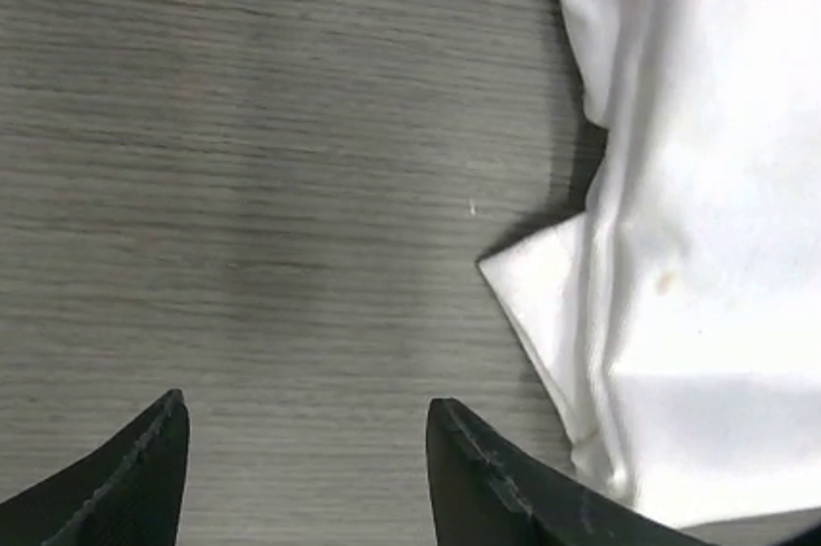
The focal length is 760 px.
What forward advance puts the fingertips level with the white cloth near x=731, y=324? Around 2.9 centimetres to go.
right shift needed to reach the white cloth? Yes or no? yes
